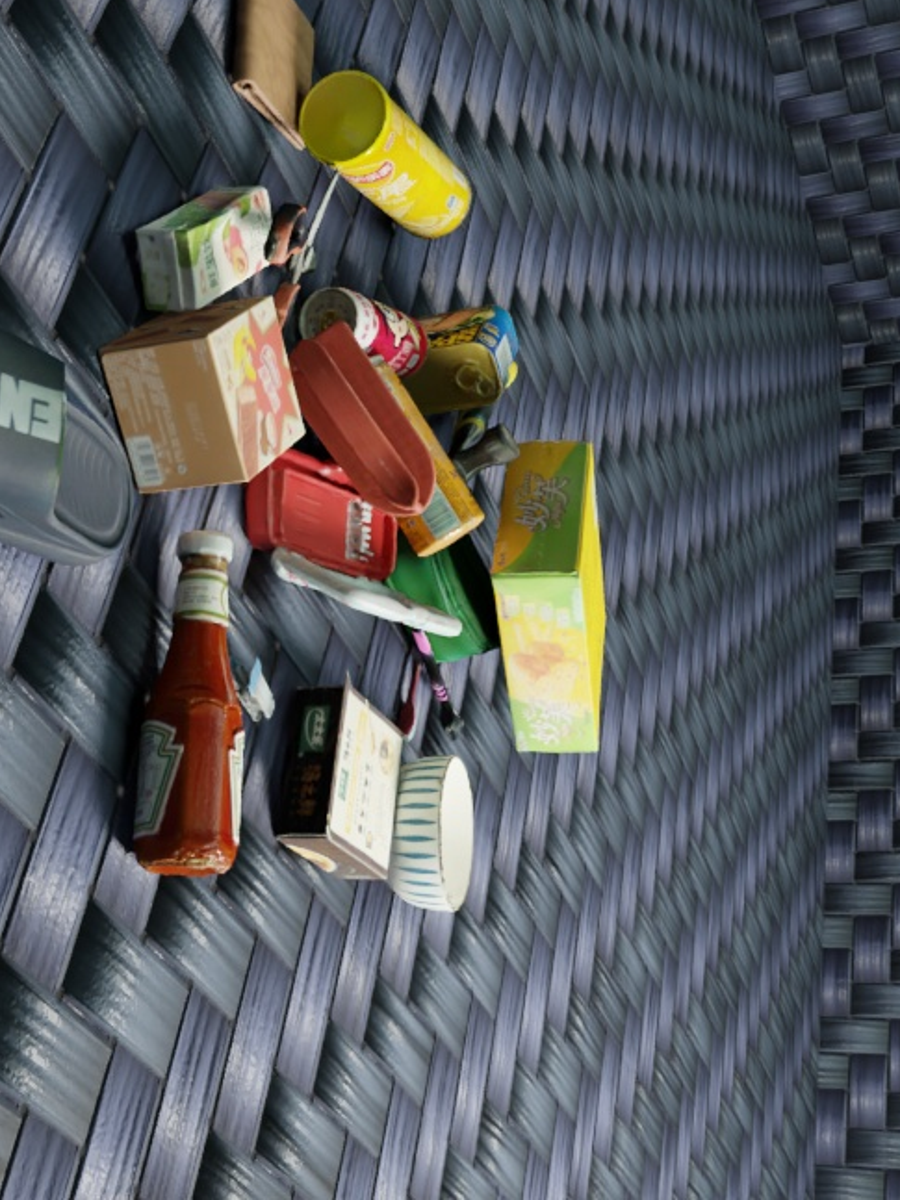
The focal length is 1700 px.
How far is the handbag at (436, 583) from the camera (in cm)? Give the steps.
Endpoints: (467, 534), (467, 658)
Real size ≈ 10.1 cm
Apparent size = 658 − 534 = 124 px
Depth = focal length × real size / apparent size = 1700 × 10.1 / 124 = 138.5 cm
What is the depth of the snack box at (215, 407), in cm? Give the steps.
Endpoints: (116, 415), (293, 380)
Real size ≈ 11.1 cm
Apparent size = √((293 − 116)² + (415 − 380)²) = 180 px
Depth = focal length × real size / apparent size = 1700 × 11.1 / 180 = 104.8 cm
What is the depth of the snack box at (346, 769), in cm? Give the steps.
Endpoints: (347, 682), (326, 872)
Real size ≈ 13.5 cm
Apparent size = √((347 − 326)² + (872 − 682)²) = 191 px
Depth = focal length × real size / apparent size = 1700 × 13.5 / 191 = 120.2 cm
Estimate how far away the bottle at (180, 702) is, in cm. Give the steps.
Endpoints: (206, 530), (182, 877)
Real size ≈ 20.8 cm
Apparent size = √((206 − 182)² + (877 − 530)²) = 348 px
Depth = focal length × real size / apparent size = 1700 × 20.8 / 348 = 101.6 cm
